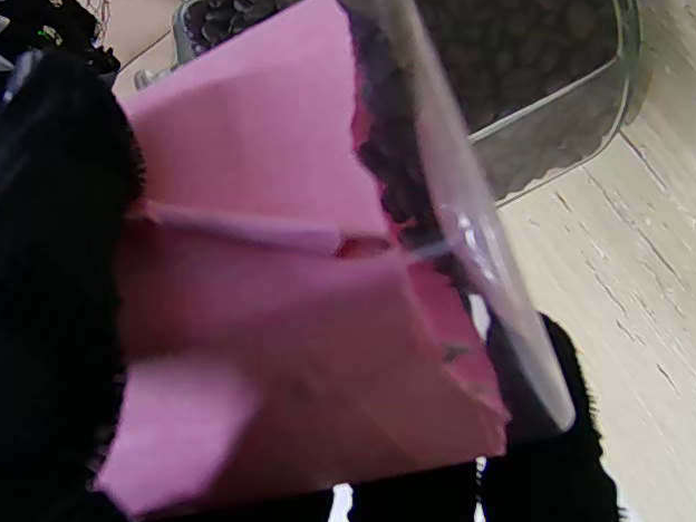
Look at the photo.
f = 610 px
Operator: Which of the surface at (64,38) and the pink label at (287,293) is at the greater distance from the camera?
Robot: The surface at (64,38), it's more distant.
Operator: How far from the camera would you say the surface at (567,492) is?
Robot: Somewhere near 105 millimetres.
Operator: How far is the surface at (567,492) located from the pink label at (287,293)?
Robot: Looks like 58 millimetres.
Operator: Check the photo: how much farther is the surface at (614,422) than the surface at (586,250)?
Robot: Approximately 107 millimetres.
Operator: Is it the case that the surface at (639,346) is closer to the camera than the surface at (28,216)?
Robot: Nope
Operator: Any idea how far the surface at (639,346) is from the surface at (64,38)?
Robot: Approximately 303 millimetres.
